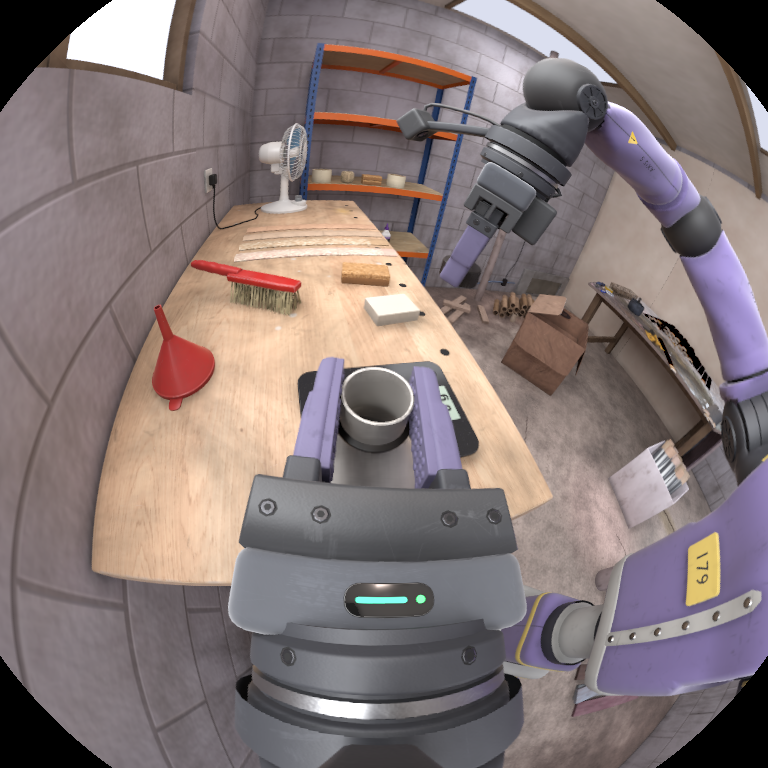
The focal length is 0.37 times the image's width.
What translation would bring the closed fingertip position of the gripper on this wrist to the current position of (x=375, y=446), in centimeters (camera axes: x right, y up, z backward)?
(0.0, -3.0, 1.4)

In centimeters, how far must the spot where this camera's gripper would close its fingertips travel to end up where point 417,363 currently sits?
31.4

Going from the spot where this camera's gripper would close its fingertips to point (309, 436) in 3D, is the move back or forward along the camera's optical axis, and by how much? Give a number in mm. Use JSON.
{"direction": "back", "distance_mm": 42}

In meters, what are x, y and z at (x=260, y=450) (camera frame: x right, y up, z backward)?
(-0.151, -0.081, -0.318)

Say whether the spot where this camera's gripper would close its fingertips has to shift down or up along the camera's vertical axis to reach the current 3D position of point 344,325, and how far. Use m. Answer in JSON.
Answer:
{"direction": "up", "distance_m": 0.103}

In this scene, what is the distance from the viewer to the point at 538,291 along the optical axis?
2.915 metres

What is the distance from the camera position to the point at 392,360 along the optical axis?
460mm

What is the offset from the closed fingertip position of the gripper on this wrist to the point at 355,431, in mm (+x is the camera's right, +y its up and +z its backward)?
(-8, -23, 18)

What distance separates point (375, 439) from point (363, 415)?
0.067 metres

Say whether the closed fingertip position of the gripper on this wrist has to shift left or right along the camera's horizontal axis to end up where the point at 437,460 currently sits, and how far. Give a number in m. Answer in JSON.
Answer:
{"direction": "right", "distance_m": 0.021}

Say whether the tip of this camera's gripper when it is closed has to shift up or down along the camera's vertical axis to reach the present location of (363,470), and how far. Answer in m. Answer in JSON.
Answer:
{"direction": "down", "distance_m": 0.044}

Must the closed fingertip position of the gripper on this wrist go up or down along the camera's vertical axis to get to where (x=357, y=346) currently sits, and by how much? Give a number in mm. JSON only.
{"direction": "up", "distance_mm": 59}

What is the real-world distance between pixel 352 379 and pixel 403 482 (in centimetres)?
6.2

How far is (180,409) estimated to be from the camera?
33.0cm

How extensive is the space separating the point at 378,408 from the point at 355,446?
36mm

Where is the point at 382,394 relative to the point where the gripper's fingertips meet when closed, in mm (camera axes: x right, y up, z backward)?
(3, -9, -5)

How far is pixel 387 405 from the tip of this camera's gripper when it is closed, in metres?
0.018

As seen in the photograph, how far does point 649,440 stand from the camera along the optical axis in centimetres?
165.3

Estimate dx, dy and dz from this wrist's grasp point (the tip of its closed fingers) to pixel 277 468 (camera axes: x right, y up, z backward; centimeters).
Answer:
(-12.2, -10.3, -17.7)

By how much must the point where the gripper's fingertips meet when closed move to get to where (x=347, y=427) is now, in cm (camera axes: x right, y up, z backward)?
(-1.2, -2.2, 1.5)
